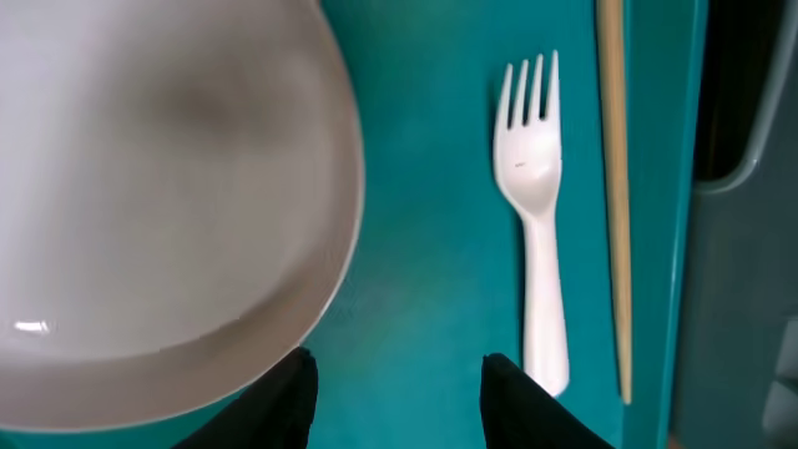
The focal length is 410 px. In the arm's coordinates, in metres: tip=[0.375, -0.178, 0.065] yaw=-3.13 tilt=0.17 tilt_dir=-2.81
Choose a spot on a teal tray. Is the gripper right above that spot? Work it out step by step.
Teal tray: pixel (424, 275)
Spot straight below the gripper: (369, 246)
Error right in the picture ≈ 0.022 m
Error up in the picture ≈ -0.014 m
Picture right, in the arm's axes = (cos(yaw), sin(yaw)) = (cos(-3.13), sin(-3.13)) = (-1.000, -0.012)
Picture up, in the arm's axes = (-sin(yaw), cos(yaw)) = (0.012, -1.000)
Move = error right × picture right + error up × picture up = 0.022 × (-1.000, -0.012) + (-0.014) × (0.012, -1.000) = (-0.022, 0.014) m
Goal = tip + move = (0.375, -0.178) + (-0.022, 0.014) = (0.353, -0.164) m
Distance to move = √((-0.022)² + 0.014²) = 0.026 m
Lined up (within 0.02 m)? 0.026 ≥ 0.02, so no
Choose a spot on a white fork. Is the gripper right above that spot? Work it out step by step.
White fork: pixel (539, 236)
Spot straight below the gripper: (369, 246)
Error right in the picture ≈ 0.064 m
Error up in the picture ≈ 0.004 m
Picture right, in the arm's axes = (cos(yaw), sin(yaw)) = (cos(-3.13), sin(-3.13)) = (-1.000, -0.012)
Picture up, in the arm's axes = (-sin(yaw), cos(yaw)) = (0.012, -1.000)
Move = error right × picture right + error up × picture up = 0.064 × (-1.000, -0.012) + 0.004 × (0.012, -1.000) = (-0.064, -0.005) m
Goal = tip + move = (0.375, -0.178) + (-0.064, -0.005) = (0.311, -0.183) m
Distance to move = √((-0.064)² + (-0.005)²) = 0.064 m
Lined up (within 0.02 m)? 0.064 ≥ 0.02, so no
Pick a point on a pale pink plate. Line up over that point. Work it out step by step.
Pale pink plate: pixel (162, 187)
Spot straight below the gripper: (369, 246)
Error right in the picture ≈ -0.068 m
Error up in the picture ≈ 0.027 m
Picture right, in the arm's axes = (cos(yaw), sin(yaw)) = (cos(-3.13), sin(-3.13)) = (-1.000, -0.012)
Picture up, in the arm's axes = (-sin(yaw), cos(yaw)) = (0.012, -1.000)
Move = error right × picture right + error up × picture up = -0.068 × (-1.000, -0.012) + 0.027 × (0.012, -1.000) = (0.068, -0.026) m
Goal = tip + move = (0.375, -0.178) + (0.068, -0.026) = (0.443, -0.204) m
Distance to move = √(0.068² + (-0.026)²) = 0.073 m
Lined up before the move (within 0.02 m)? 0.073 ≥ 0.02, so no
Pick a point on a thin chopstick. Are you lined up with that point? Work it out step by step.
Thin chopstick: pixel (614, 187)
Spot straight below the gripper: (369, 246)
Error right in the picture ≈ 0.096 m
Error up in the picture ≈ 0.021 m
Picture right, in the arm's axes = (cos(yaw), sin(yaw)) = (cos(-3.13), sin(-3.13)) = (-1.000, -0.012)
Picture up, in the arm's axes = (-sin(yaw), cos(yaw)) = (0.012, -1.000)
Move = error right × picture right + error up × picture up = 0.096 × (-1.000, -0.012) + 0.021 × (0.012, -1.000) = (-0.096, -0.022) m
Goal = tip + move = (0.375, -0.178) + (-0.096, -0.022) = (0.279, -0.200) m
Distance to move = √((-0.096)² + (-0.022)²) = 0.098 m
Lined up (within 0.02 m)? 0.098 ≥ 0.02, so no
